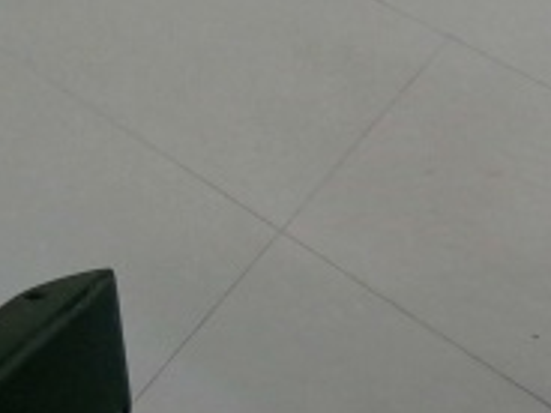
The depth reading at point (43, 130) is 9.1 inches.
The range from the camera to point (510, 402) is 6.4 inches.
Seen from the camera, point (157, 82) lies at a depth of 9.2 inches.
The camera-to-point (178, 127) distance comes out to 8.8 inches.
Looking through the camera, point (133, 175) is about 8.5 inches away.
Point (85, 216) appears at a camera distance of 8.3 inches.
